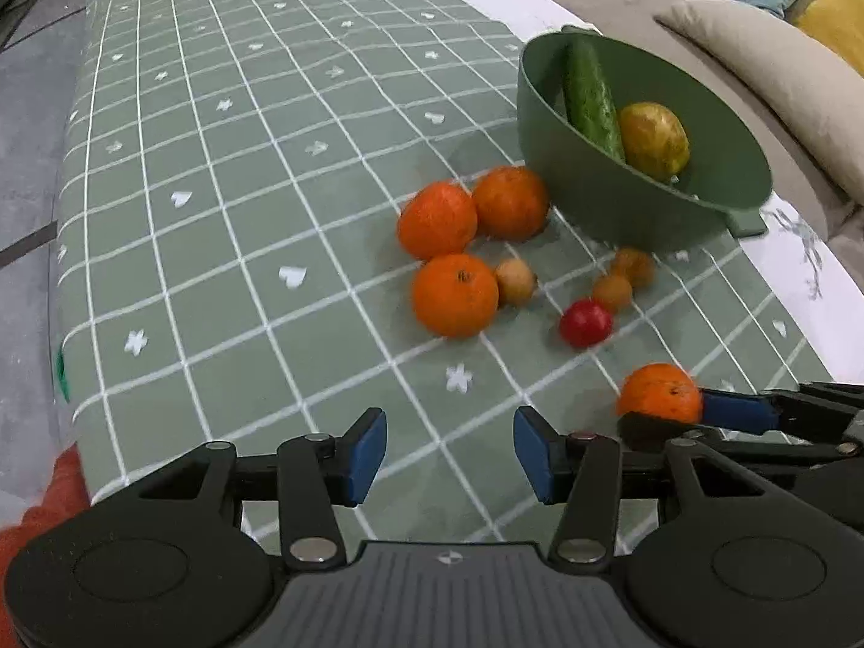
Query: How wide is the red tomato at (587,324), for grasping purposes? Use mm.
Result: To fit around the red tomato at (587,324), the fingers should spread 27 mm.
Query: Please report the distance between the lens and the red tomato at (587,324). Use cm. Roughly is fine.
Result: The z-distance from the camera to the red tomato at (587,324) is 23 cm.
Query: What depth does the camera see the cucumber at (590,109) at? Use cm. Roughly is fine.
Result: The cucumber at (590,109) lies at roughly 28 cm from the camera.
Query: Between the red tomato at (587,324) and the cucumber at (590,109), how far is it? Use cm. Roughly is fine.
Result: The 3D distance between the cucumber at (590,109) and the red tomato at (587,324) comes to 15 cm.
